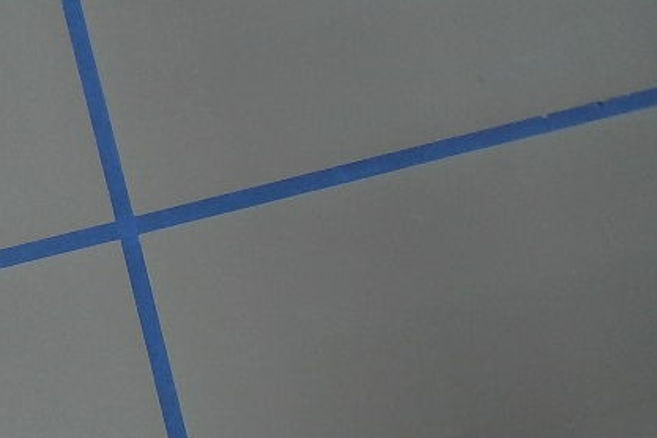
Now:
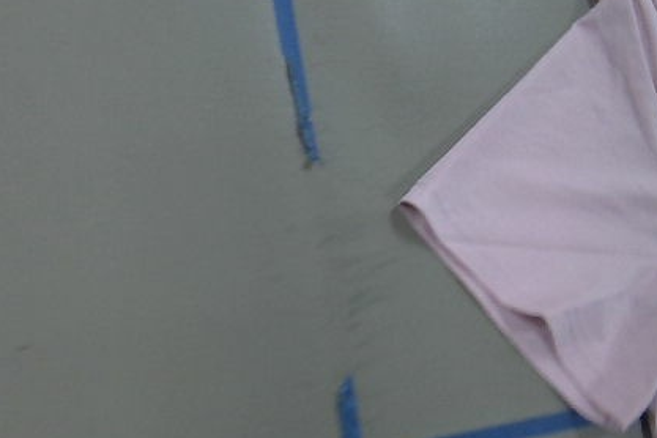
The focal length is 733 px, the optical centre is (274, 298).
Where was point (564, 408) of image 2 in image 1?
out of view
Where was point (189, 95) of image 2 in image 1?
out of view
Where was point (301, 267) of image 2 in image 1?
out of view
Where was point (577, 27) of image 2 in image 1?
out of view
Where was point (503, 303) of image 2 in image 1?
out of view
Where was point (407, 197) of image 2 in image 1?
out of view
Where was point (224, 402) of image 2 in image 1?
out of view
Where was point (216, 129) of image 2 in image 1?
out of view
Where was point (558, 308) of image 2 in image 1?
out of view
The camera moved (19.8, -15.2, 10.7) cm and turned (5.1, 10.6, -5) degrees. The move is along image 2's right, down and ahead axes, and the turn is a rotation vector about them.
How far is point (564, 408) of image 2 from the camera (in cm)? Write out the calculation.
Same point in image 1: out of view, so can't triangulate
Depth ≈ 37.9 cm
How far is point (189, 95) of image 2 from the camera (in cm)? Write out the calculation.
Same point in image 1: out of view, so can't triangulate
Depth ≈ 35.6 cm
